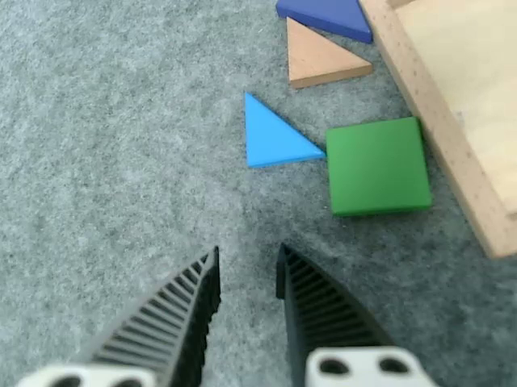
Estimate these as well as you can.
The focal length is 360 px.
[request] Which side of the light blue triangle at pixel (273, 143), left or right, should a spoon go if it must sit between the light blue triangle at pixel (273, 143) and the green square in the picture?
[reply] right
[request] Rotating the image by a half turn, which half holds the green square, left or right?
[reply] left
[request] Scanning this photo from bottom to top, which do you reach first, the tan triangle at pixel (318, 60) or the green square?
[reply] the green square
